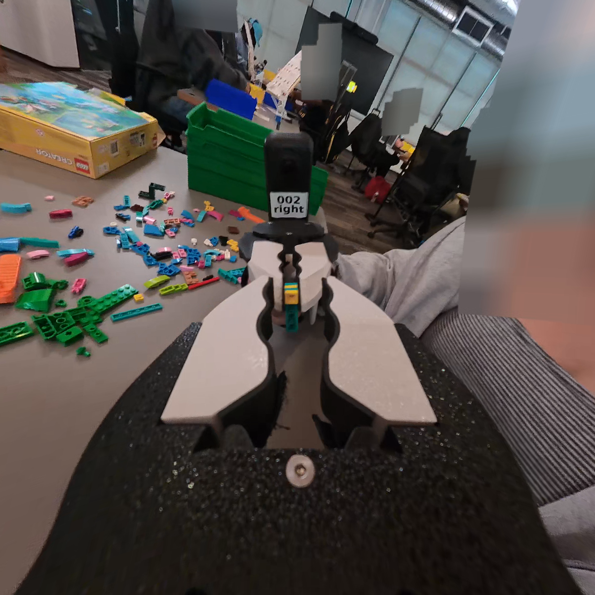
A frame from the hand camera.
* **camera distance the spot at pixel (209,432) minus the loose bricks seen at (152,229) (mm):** -312
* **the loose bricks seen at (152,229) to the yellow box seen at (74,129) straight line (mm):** 214
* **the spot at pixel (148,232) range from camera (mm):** 369
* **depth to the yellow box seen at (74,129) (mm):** 395
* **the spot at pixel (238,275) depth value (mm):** 374
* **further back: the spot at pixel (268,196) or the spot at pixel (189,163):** spot at pixel (189,163)
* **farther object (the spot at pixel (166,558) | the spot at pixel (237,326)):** spot at pixel (237,326)
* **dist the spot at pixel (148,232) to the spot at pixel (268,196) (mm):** 222
